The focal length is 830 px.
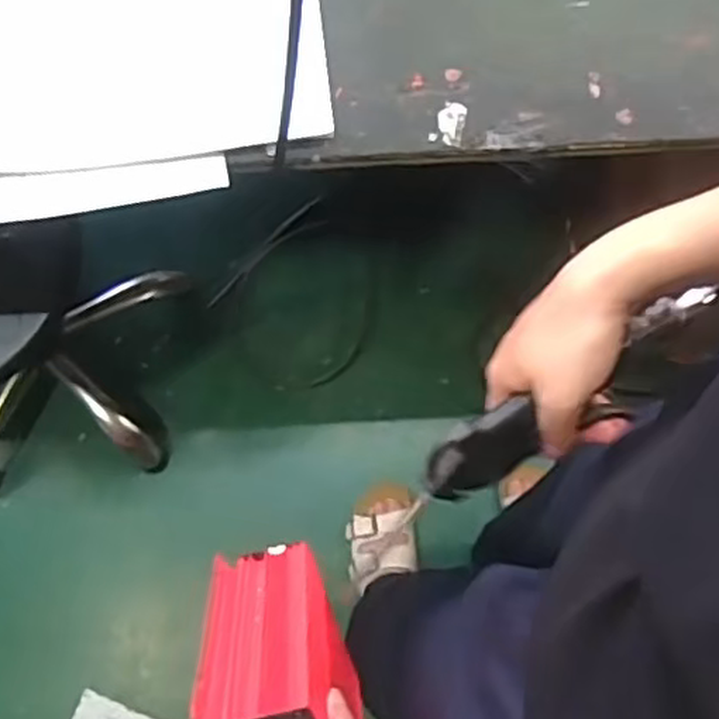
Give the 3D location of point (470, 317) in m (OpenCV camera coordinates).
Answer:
(0.173, -0.066, 1.317)

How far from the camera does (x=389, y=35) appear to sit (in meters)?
0.639

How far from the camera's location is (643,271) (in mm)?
419

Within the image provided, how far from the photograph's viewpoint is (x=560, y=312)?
0.432 meters

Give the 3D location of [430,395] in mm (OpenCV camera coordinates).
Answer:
(109, 55, 1292)

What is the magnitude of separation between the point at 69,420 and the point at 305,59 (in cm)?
82.0

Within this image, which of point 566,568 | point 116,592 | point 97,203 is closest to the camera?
point 566,568

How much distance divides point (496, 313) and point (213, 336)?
44.5cm

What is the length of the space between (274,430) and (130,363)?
243 millimetres

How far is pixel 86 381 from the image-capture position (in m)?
1.204

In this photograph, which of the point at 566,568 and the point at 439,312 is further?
the point at 439,312

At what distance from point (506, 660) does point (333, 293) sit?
89.6 cm

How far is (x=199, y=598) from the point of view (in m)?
1.233

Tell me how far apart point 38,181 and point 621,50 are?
451mm

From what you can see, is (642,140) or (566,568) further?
(642,140)

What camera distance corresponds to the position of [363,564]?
1.203 metres

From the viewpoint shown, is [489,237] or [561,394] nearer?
[561,394]

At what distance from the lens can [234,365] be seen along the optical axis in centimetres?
127.8

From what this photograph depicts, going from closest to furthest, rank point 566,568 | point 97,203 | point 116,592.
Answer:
point 566,568 < point 97,203 < point 116,592

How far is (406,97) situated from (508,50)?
87 mm

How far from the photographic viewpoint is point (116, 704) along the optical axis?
119.1cm

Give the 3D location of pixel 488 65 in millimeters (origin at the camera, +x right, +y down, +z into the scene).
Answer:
(98, -225, 637)

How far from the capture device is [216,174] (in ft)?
2.016
